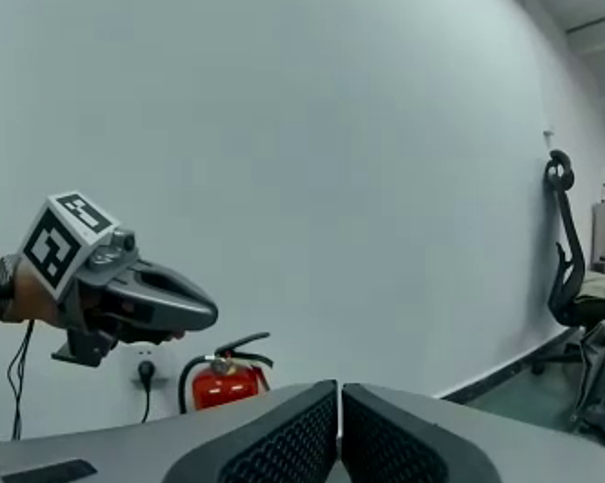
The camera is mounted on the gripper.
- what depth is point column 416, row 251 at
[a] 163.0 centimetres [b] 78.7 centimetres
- b
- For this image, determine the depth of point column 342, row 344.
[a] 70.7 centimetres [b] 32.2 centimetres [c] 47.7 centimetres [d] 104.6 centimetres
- a
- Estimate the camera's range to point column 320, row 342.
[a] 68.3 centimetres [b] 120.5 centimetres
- a
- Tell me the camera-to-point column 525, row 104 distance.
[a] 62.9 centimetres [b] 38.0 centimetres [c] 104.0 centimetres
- c
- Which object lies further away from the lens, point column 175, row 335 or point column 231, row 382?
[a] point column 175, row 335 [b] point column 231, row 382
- b
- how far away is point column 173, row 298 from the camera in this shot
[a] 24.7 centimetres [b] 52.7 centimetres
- a
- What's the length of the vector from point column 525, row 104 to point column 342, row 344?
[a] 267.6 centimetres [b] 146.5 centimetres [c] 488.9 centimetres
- b
